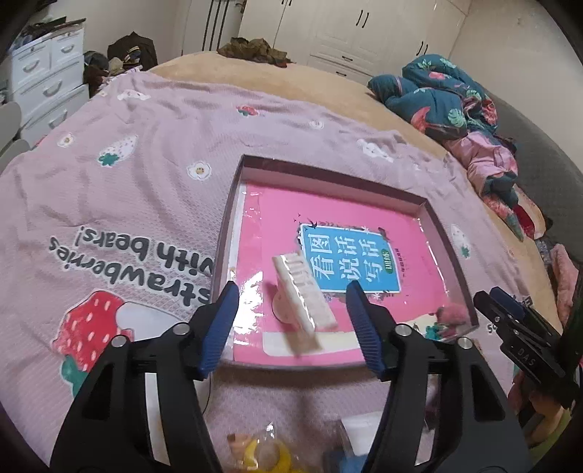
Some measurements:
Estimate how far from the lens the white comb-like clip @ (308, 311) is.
15.8 centimetres
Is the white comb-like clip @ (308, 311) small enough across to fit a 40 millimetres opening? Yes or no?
Yes
